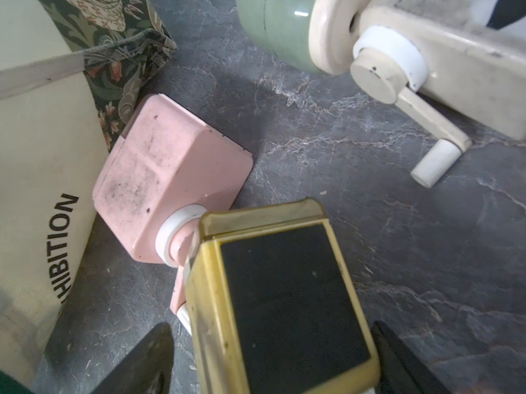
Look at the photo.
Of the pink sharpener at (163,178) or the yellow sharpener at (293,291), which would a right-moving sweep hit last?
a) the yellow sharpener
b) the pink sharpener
a) the yellow sharpener
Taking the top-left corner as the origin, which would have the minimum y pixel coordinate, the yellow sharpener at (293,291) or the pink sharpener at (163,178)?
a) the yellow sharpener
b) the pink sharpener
b) the pink sharpener
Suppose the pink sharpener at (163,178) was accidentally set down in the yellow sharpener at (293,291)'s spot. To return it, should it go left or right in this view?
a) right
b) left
b) left
